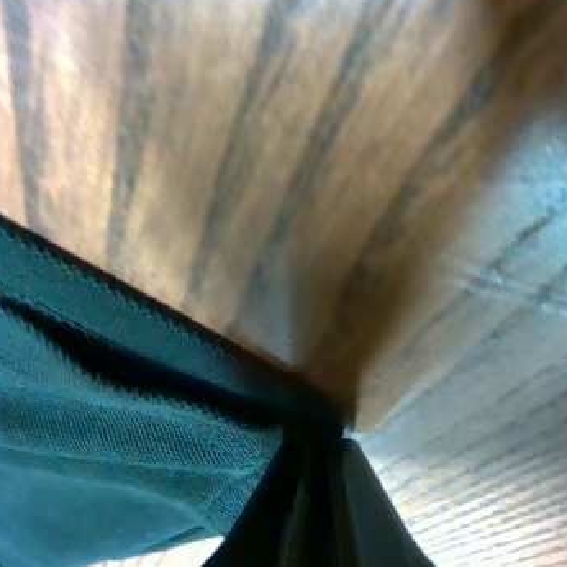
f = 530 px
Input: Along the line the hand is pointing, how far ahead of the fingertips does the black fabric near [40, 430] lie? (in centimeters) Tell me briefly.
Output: Something like 1.7 centimetres.
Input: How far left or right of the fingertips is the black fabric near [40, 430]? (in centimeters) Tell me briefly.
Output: Around 6.0 centimetres to the left.
